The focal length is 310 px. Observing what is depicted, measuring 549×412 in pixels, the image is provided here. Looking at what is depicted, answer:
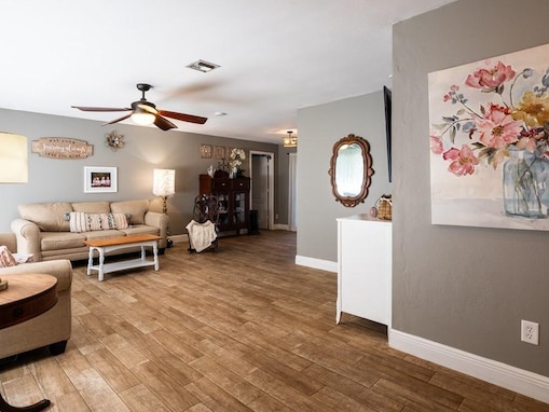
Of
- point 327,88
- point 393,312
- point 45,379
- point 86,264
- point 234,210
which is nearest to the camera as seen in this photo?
point 45,379

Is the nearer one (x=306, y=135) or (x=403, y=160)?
(x=403, y=160)

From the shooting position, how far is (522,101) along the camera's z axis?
5.97 ft

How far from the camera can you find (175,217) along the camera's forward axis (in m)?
6.53

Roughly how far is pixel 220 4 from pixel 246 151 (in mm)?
5906

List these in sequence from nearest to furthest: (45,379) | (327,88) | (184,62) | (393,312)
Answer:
(45,379), (393,312), (184,62), (327,88)

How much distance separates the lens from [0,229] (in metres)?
4.55

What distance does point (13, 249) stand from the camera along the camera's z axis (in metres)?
3.61

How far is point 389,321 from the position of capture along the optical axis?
7.90 feet

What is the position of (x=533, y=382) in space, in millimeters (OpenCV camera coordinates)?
(1453, 995, 1812)

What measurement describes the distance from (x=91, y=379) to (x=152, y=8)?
244cm

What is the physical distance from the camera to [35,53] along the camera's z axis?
2.69 m

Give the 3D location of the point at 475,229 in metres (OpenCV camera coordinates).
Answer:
(1.25, 0.15, 2.01)

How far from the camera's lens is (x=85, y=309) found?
2929 millimetres

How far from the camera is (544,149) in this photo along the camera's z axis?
5.77ft

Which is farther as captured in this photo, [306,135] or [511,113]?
[306,135]

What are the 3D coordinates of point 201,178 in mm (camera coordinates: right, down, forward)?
(-1648, -610, 6871)

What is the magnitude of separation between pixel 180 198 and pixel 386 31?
521cm

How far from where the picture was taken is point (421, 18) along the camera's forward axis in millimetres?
2230

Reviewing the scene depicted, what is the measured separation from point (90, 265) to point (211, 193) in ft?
10.9

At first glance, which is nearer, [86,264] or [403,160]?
[403,160]

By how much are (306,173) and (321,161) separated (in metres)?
0.31

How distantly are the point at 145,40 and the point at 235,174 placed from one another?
4.89 metres
